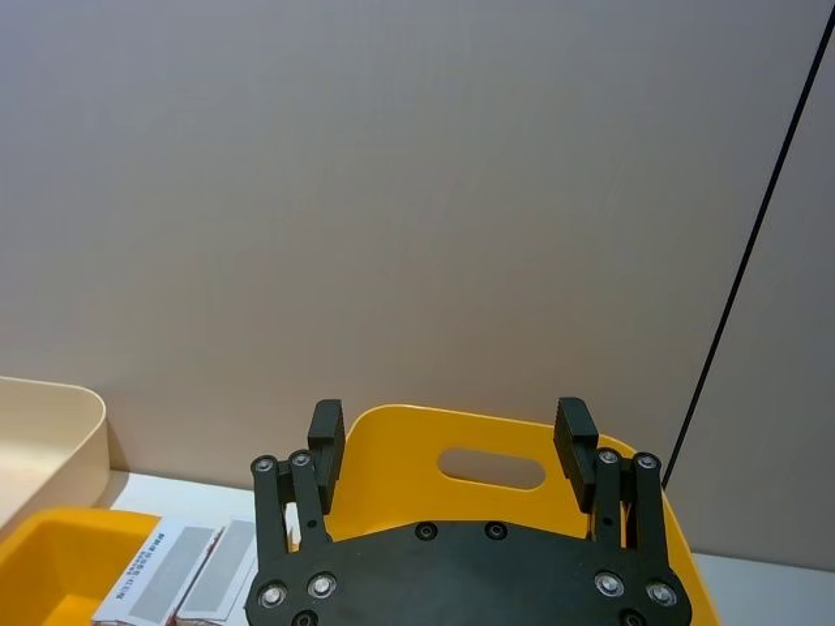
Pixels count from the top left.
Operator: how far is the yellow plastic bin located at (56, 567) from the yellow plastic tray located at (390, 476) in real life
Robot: 22.3 cm.
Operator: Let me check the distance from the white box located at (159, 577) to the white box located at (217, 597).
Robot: 3.3 cm.
